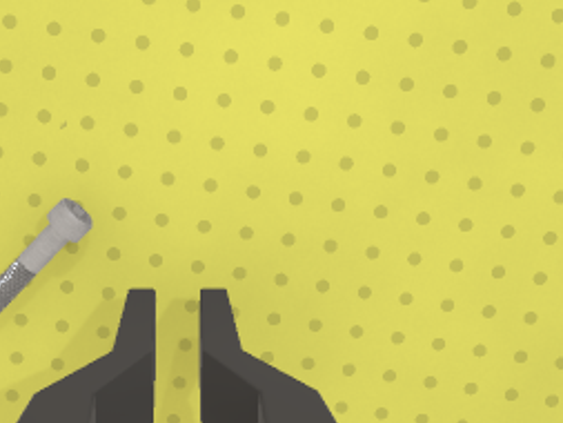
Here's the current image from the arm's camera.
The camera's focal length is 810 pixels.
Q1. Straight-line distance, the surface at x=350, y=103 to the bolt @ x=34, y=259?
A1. That's roughly 7.8 cm.

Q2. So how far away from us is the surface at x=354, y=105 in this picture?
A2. I'd estimate 18.1 cm.

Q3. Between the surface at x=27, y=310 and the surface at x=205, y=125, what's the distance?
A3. The distance is about 6.1 cm.

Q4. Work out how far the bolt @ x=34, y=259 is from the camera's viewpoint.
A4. It's 17.8 cm away.

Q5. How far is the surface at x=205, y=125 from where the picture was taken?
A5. 18.0 cm.

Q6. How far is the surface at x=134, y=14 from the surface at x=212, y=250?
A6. Best guess: 5.6 cm.

